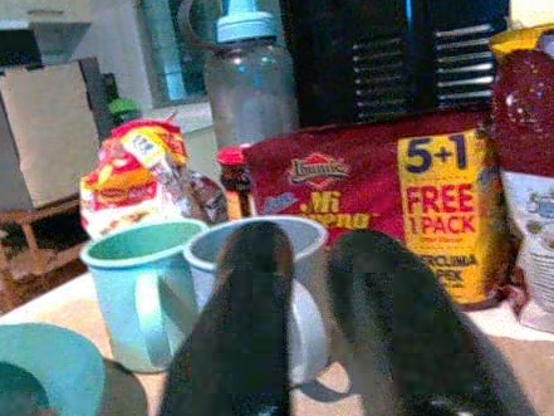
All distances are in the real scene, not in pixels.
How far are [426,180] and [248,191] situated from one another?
18.0 centimetres

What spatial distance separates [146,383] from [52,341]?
6.2cm

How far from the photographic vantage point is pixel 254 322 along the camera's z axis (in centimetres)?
6.6

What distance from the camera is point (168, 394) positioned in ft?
0.201

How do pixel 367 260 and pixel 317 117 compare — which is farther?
pixel 317 117

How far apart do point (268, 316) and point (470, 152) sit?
0.264 meters

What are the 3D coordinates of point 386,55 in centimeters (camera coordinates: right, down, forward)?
(11.1, -15.4, 51.3)

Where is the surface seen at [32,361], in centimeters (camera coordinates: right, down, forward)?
(-14.1, 8.8, 29.0)

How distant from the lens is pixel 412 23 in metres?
0.492

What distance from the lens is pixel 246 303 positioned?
70 mm

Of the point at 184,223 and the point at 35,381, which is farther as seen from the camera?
the point at 184,223

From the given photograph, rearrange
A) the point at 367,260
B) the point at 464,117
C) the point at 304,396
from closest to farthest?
the point at 367,260, the point at 304,396, the point at 464,117

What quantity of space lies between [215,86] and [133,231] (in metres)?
0.208

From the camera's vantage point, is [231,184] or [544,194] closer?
[544,194]

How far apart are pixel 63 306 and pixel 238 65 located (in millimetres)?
273

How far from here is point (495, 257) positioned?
32.3 centimetres

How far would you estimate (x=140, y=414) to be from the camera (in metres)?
0.280

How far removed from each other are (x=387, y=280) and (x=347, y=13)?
0.492 m

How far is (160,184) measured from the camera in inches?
18.26

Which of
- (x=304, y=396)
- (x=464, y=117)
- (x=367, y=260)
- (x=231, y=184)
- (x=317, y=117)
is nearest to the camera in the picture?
(x=367, y=260)

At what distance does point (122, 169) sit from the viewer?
1.494 feet

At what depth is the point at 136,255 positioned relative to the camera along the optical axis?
0.356 meters

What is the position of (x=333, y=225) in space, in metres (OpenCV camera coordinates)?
(0.040, 0.012, 0.357)
